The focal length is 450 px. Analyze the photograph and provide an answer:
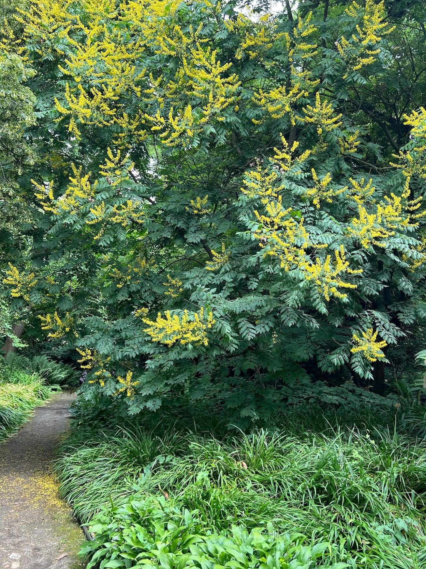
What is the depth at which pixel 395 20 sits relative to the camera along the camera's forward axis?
535 centimetres

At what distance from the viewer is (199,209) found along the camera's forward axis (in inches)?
181

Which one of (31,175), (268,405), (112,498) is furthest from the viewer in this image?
(31,175)

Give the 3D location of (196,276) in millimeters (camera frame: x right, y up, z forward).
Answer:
(-161, 74, 4389)

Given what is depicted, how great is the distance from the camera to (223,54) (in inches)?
193

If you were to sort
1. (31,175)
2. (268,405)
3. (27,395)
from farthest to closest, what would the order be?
(27,395) > (31,175) > (268,405)

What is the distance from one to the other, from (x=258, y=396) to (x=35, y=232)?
302 cm

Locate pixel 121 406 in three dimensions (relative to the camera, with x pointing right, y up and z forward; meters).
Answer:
(-0.94, -1.26, 4.63)

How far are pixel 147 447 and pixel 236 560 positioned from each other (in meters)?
2.04

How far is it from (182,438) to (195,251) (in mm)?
1943

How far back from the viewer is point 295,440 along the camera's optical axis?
13.7 feet

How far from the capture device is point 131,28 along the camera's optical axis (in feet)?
16.1

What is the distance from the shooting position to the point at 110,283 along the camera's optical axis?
16.0ft

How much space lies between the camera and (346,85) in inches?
176

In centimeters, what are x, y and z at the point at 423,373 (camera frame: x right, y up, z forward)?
(182, -77, 390)

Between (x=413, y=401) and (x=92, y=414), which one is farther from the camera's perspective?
(x=92, y=414)

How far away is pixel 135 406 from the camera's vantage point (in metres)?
4.24

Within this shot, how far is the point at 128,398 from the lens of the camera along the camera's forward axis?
4.38 m

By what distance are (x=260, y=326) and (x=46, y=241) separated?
2587 mm

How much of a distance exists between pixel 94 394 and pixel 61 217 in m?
1.83

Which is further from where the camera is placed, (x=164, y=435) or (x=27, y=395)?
(x=27, y=395)

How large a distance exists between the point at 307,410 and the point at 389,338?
1.36m
